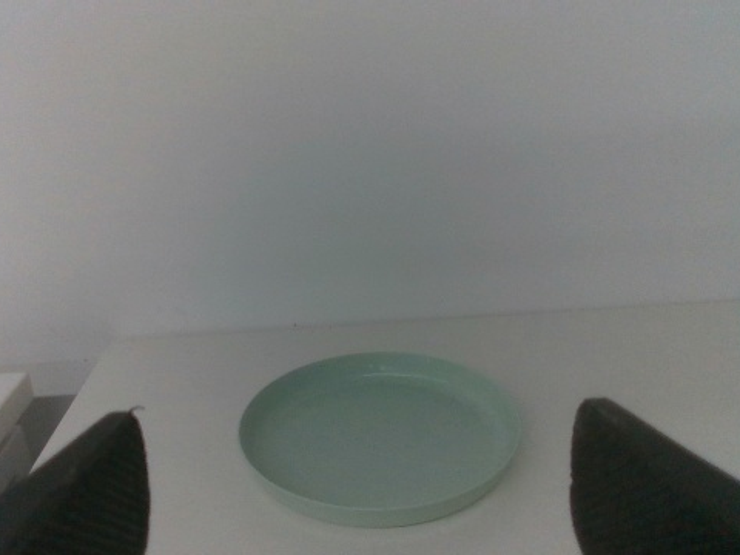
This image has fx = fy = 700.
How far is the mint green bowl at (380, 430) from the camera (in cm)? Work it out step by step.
Actual size ≈ 18.1 cm
Edges: (241, 440), (518, 440)
Size in the image = 518 − 241 = 277 px
Depth = focal length × actual size ÷ size in the image = 700 × 18.1 ÷ 277 = 45.7 cm
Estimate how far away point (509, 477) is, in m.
0.426
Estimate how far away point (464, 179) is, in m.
0.607
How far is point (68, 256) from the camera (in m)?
0.621
